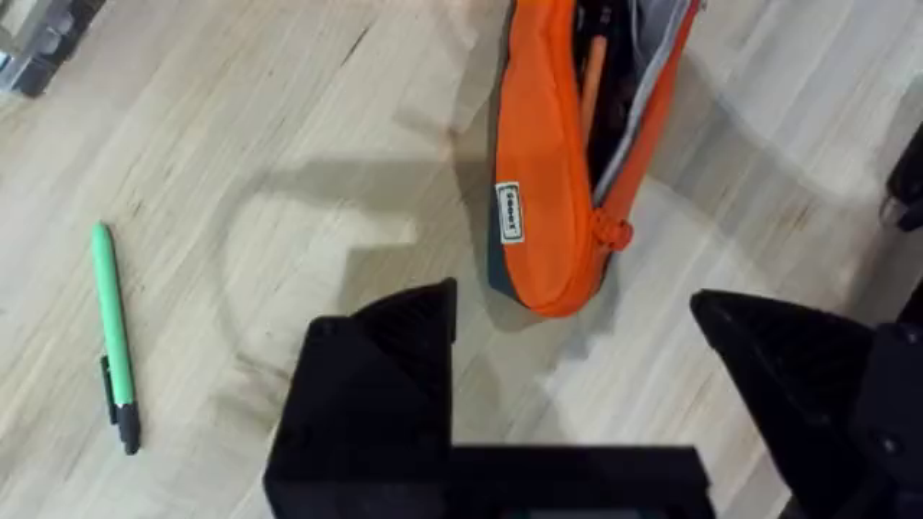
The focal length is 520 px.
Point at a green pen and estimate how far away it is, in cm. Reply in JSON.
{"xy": [111, 335], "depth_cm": 32.4}
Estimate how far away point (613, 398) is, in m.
0.381
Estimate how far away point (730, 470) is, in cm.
39.6
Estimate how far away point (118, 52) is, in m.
0.328
